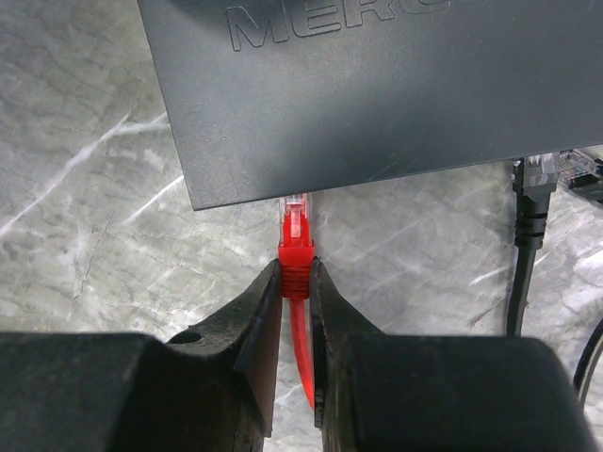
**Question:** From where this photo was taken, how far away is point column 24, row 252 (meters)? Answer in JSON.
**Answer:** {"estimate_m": 0.158}

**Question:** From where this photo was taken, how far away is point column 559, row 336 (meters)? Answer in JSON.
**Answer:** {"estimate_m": 0.154}

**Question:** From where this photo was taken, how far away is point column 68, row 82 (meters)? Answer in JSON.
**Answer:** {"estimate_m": 0.135}

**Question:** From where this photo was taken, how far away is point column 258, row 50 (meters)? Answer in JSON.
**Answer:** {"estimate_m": 0.105}

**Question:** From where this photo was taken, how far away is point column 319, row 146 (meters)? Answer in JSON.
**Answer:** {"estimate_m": 0.112}

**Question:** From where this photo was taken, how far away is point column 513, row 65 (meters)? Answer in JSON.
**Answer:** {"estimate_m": 0.103}

